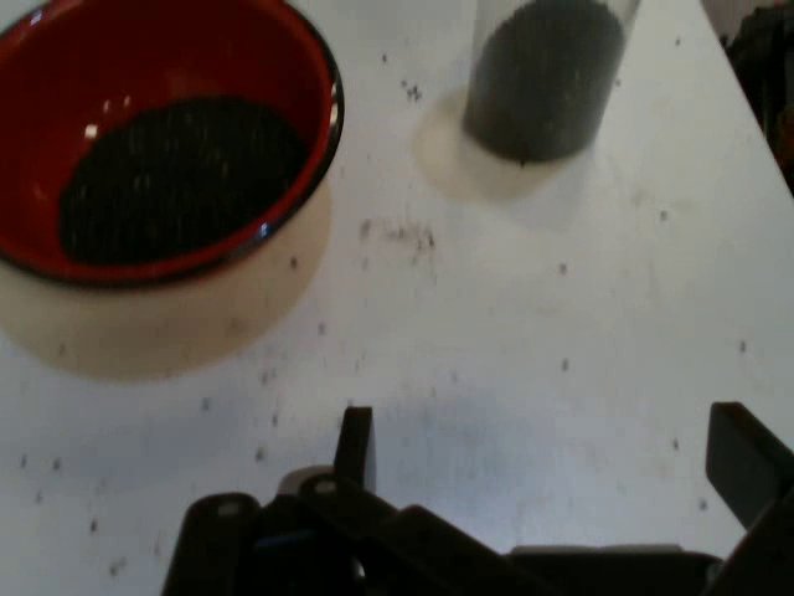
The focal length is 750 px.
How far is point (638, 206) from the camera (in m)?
0.345
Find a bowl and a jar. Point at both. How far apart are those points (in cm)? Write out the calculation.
Bowl: pixel (161, 135), depth: about 36.3 cm
Jar: pixel (545, 73), depth: about 31.7 cm
Difference across the image: about 17.6 cm
Depth difference = 36.3 - 31.7 = 4.6 cm
Distance = sqrt(difference across the image^2 + depth difference^2) = sqrt(17.6^2 + 4.6^2) = 18.2 cm
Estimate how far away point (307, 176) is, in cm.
28.4
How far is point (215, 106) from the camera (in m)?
0.369
